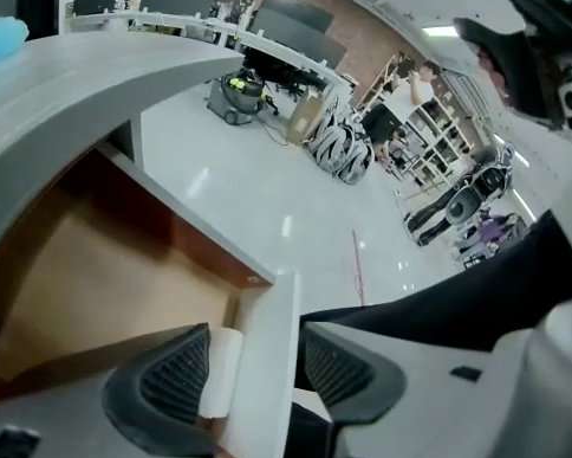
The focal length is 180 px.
<question>Using depth, how far is the drawer at (105, 277) from point (234, 134) (m)?</question>
<answer>1.56</answer>
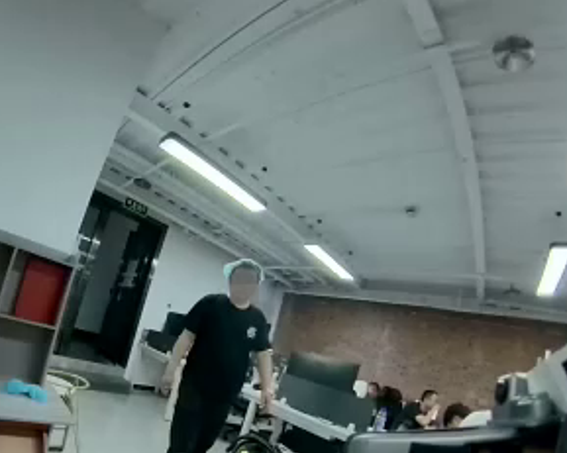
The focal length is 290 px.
<question>Using depth, how far is point (338, 377) from point (381, 57) (m)?</question>
<answer>2.19</answer>
